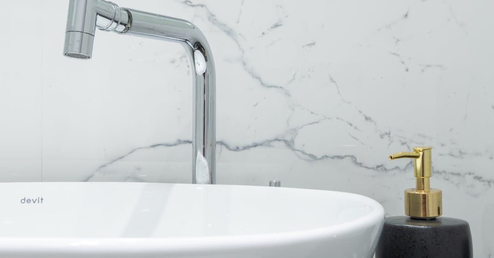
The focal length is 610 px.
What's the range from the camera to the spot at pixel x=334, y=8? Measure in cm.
About 71.4 cm from the camera.
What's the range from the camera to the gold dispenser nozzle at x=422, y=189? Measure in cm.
About 56.2 cm from the camera.
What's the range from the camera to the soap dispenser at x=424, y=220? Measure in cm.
About 55.3 cm from the camera.
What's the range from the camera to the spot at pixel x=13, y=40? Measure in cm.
About 70.7 cm from the camera.
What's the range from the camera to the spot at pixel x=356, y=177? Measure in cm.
About 71.0 cm from the camera.
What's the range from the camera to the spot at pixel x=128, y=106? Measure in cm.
About 71.1 cm from the camera.
